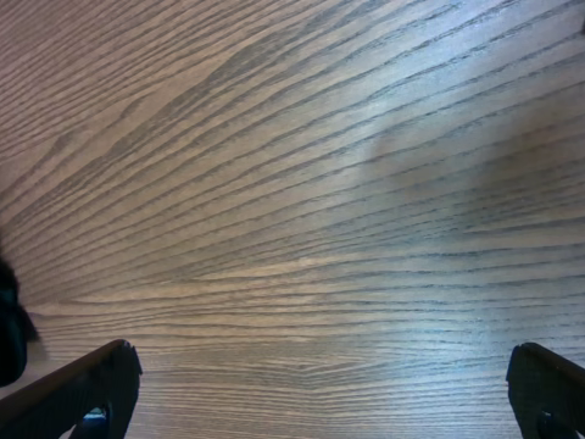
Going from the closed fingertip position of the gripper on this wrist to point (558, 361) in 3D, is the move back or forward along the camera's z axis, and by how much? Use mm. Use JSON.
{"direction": "back", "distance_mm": 19}

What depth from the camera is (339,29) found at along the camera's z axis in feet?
0.602

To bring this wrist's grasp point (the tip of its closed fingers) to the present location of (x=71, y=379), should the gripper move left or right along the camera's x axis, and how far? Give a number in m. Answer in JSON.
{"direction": "left", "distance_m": 0.047}

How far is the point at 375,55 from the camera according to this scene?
180mm

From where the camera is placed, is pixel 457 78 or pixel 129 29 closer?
pixel 457 78

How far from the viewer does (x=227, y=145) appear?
23.1 centimetres

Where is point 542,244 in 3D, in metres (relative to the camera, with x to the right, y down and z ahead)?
(0.117, 0.012, 0.174)

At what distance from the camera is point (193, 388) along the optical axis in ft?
1.044

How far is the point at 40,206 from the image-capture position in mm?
323

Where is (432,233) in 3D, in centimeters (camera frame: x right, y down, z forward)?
(7.1, 0.7, 19.6)

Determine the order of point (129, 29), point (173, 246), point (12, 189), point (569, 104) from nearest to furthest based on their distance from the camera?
1. point (569, 104)
2. point (129, 29)
3. point (173, 246)
4. point (12, 189)

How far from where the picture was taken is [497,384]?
0.206 metres

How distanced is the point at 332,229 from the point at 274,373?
120 mm

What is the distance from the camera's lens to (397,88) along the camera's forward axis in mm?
181

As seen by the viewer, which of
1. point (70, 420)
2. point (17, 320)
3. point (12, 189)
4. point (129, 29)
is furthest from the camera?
point (17, 320)

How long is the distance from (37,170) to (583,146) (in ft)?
1.145

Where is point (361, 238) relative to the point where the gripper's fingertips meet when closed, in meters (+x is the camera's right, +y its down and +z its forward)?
(0.031, -0.024, 0.119)

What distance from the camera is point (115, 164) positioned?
27.3 centimetres

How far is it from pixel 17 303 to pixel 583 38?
1.522ft

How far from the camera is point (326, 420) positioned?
0.268m

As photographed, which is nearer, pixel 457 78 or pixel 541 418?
pixel 541 418

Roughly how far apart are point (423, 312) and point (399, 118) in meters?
0.105

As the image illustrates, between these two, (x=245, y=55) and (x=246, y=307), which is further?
(x=246, y=307)

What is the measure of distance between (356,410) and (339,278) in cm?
9.5

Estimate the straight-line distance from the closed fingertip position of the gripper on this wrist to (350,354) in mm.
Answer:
158

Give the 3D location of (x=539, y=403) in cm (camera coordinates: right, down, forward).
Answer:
(5.2, 3.9, 7.9)

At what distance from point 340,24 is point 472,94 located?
0.069m
